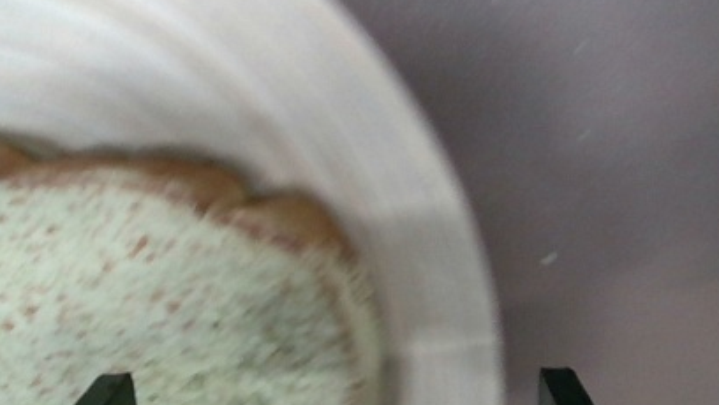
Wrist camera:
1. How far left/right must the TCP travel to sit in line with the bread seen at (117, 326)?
Left: 5.6 cm
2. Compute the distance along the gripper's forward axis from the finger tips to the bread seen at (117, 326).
1.0 cm
